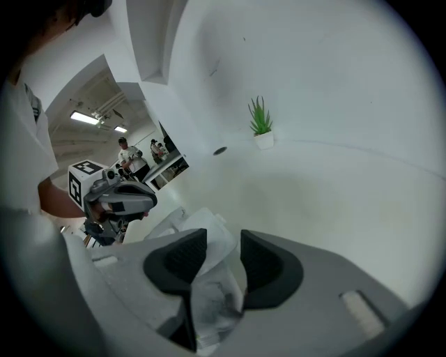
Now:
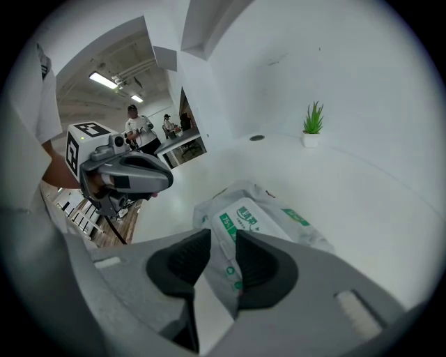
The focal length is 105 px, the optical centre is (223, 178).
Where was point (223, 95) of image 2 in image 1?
[189, 114]
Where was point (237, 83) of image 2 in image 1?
[195, 100]
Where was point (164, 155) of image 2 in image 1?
[153, 180]
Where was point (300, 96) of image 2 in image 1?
[244, 97]
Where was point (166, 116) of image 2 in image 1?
[152, 140]
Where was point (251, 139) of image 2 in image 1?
[215, 153]
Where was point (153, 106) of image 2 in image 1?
[138, 133]
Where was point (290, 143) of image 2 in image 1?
[247, 149]
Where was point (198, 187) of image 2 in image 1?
[161, 216]
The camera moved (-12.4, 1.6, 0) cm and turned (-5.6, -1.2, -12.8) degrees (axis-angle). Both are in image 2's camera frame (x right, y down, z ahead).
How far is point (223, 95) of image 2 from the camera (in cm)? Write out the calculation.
In image 1: (189, 114)
Lens distortion: too large to triangulate
Depth by eye ≈ 65.5 cm
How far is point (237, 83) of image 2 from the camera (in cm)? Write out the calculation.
In image 1: (195, 100)
Lens distortion: too large to triangulate
Depth by eye ≈ 46.0 cm
